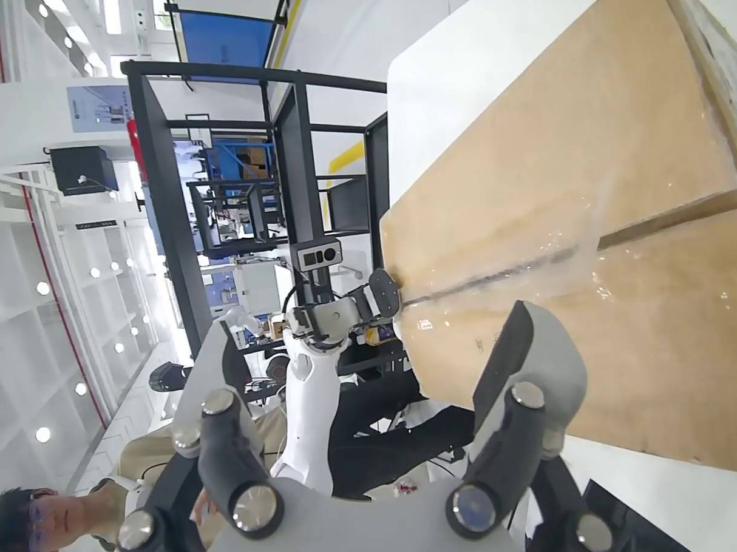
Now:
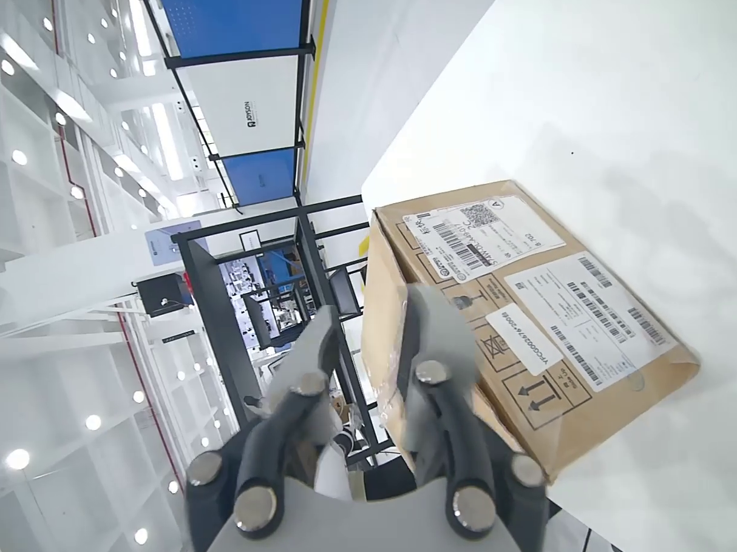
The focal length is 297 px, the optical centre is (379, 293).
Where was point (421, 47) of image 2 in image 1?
out of view
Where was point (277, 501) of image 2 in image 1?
on the gripper
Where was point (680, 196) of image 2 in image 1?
out of view
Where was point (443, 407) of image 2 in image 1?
on the gripper
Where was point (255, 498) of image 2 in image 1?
on the gripper
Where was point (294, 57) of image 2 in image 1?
out of view
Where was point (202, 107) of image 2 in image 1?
out of view
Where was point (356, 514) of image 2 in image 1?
on the gripper
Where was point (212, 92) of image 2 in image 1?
out of view
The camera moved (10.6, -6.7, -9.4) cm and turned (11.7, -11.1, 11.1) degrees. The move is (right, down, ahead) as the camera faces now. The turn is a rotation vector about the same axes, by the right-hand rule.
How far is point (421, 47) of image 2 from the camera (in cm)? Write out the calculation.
Same point in image 1: out of view, so can't triangulate
Estimated depth ~ 128.7 cm
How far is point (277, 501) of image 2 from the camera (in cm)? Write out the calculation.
Same point in image 1: it moves with the camera, so can't triangulate
Estimated depth ~ 5.7 cm
